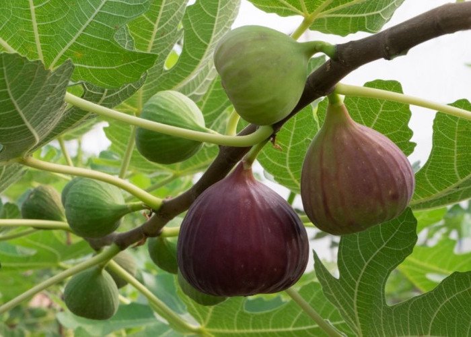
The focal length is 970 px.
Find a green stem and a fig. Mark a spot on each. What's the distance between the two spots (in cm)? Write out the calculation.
Green stem: at (172, 129), depth ≈ 40.3 cm
Fig: at (241, 239), depth ≈ 37.4 cm
Gap in the image plane ≈ 5.2 cm
Depth gap = 40.3 − 37.4 = 2.9 cm
Straight-line distance = √(gap in the image plane² + depth gap²) = √(5.2² + 2.9²) = 6.0 cm
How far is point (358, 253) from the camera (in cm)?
45.6
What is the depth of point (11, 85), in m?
0.365
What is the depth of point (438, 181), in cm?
46.7
